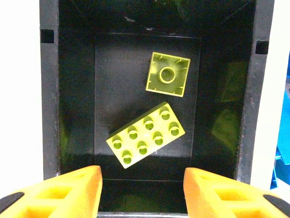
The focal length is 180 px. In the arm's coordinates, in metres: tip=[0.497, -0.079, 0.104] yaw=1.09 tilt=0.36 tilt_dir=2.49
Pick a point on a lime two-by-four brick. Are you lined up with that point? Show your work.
Lime two-by-four brick: pixel (146, 135)
Where the gripper would land: (138, 143)
Offset right in the picture: about 0.006 m
Offset up in the picture: about 0.006 m
Picture right, in the arm's axes = (cos(yaw), sin(yaw)) = (cos(1.09), sin(1.09)) = (0.462, 0.887)
Picture up, in the arm's axes = (-sin(yaw), cos(yaw)) = (-0.887, 0.462)
Move = offset right * picture right + offset up * picture up = 0.006 * (0.462, 0.887) + 0.006 * (-0.887, 0.462) = (-0.003, 0.008) m
New position = tip + move = (0.497, -0.079) + (-0.003, 0.008) = (0.494, -0.071) m
Length of the move = sqrt((-0.003)^2 + 0.008^2) = 0.009 m
Lined up (within 0.02 m)? 0.009 < 0.02, so yes
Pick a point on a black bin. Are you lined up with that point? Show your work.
Black bin: pixel (50, 100)
Where the gripper would land: (138, 143)
Offset right in the picture: about -0.051 m
Offset up in the picture: about 0.039 m
Picture right, in the arm's axes = (cos(yaw), sin(yaw)) = (cos(1.09), sin(1.09)) = (0.462, 0.887)
Picture up, in the arm's axes = (-sin(yaw), cos(yaw)) = (-0.887, 0.462)
Move = offset right * picture right + offset up * picture up = -0.051 * (0.462, 0.887) + 0.039 * (-0.887, 0.462) = (-0.058, -0.027) m
New position = tip + move = (0.497, -0.079) + (-0.058, -0.027) = (0.439, -0.106) m
Length of the move = sqrt((-0.058)^2 + (-0.027)^2) = 0.064 m
Lined up (within 0.02 m)? 0.064 >= 0.02, so no
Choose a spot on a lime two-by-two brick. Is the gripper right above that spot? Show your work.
Lime two-by-two brick: pixel (166, 74)
Where the gripper would land: (138, 143)
Offset right in the picture: about 0.024 m
Offset up in the picture: about 0.060 m
Picture right, in the arm's axes = (cos(yaw), sin(yaw)) = (cos(1.09), sin(1.09)) = (0.462, 0.887)
Picture up, in the arm's axes = (-sin(yaw), cos(yaw)) = (-0.887, 0.462)
Move = offset right * picture right + offset up * picture up = 0.024 * (0.462, 0.887) + 0.060 * (-0.887, 0.462) = (-0.042, 0.049) m
New position = tip + move = (0.497, -0.079) + (-0.042, 0.049) = (0.455, -0.030) m
Length of the move = sqrt((-0.042)^2 + 0.049^2) = 0.065 m
Lined up (within 0.02 m)? 0.065 >= 0.02, so no
